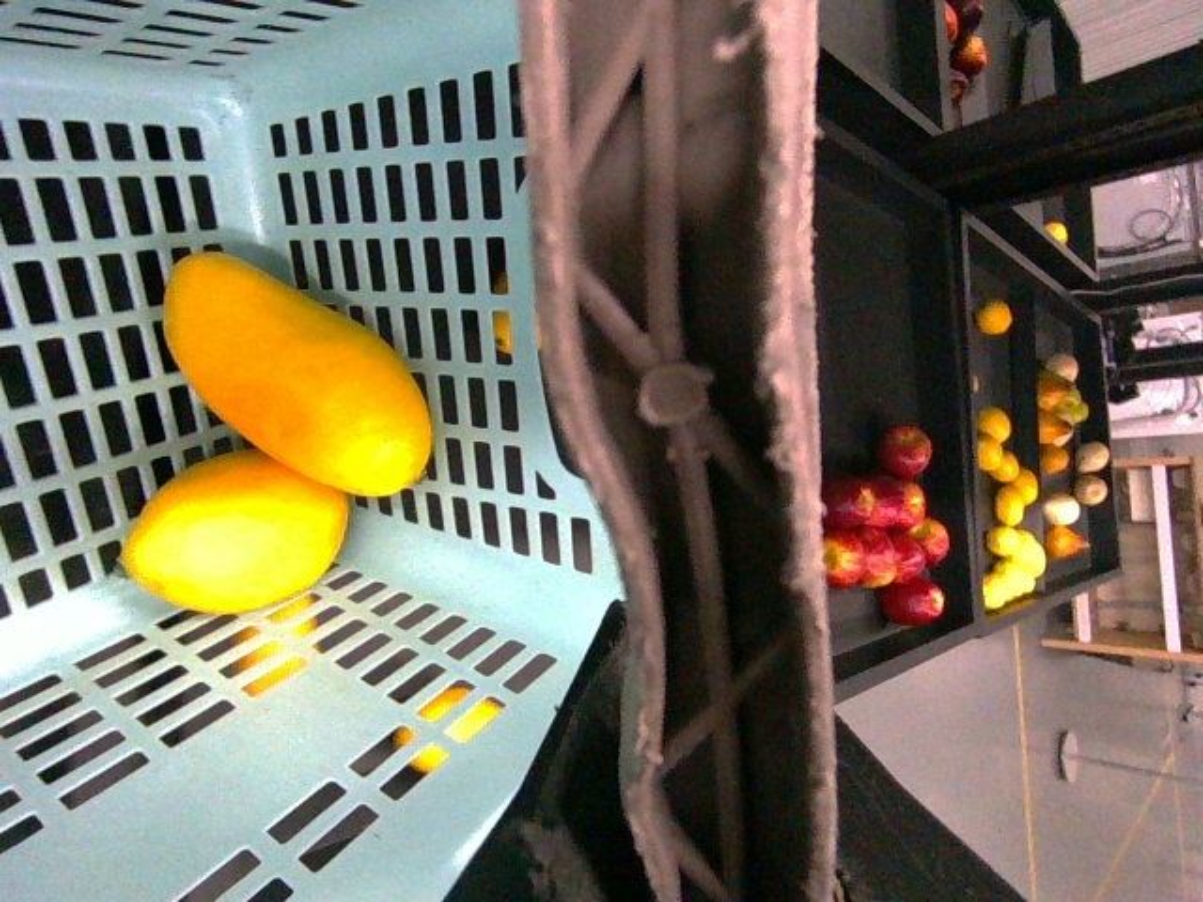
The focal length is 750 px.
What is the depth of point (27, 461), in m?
0.266
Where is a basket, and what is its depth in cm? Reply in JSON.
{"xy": [328, 743], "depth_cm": 24.8}
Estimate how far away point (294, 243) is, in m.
0.318
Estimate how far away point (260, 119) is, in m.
0.300
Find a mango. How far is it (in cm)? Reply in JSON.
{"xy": [290, 371], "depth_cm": 26.9}
